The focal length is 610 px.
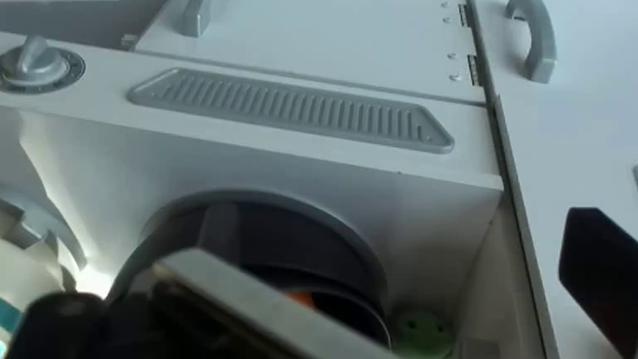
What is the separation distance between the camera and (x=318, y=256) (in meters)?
0.324

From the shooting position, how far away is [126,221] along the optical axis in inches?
15.18

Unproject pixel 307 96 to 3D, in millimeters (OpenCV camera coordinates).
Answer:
(-8, -52, 381)

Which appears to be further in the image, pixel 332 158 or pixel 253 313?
pixel 332 158

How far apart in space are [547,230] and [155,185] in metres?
0.217

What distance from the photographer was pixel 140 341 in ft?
0.347

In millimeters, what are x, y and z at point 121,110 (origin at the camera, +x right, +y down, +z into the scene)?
(-115, -40, 346)

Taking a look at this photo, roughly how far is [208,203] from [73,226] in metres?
0.107

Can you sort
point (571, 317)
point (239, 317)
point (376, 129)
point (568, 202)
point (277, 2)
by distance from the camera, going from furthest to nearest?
point (277, 2), point (376, 129), point (568, 202), point (571, 317), point (239, 317)

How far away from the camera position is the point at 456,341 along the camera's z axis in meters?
0.379

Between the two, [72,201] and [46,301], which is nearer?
[46,301]

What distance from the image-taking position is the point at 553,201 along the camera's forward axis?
32.2 cm

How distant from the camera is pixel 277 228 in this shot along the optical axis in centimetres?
33.0

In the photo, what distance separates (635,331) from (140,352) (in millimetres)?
103

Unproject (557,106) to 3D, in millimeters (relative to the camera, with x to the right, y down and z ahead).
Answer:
(152, -47, 398)

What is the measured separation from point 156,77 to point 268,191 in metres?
0.104

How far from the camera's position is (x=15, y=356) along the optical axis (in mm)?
89

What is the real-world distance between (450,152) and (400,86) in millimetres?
73

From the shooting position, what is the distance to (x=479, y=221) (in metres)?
0.346

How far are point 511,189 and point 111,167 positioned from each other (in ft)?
0.754

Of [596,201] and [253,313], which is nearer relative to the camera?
[253,313]

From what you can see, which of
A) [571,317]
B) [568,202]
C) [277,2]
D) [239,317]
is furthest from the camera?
[277,2]

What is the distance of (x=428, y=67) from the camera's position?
0.430m
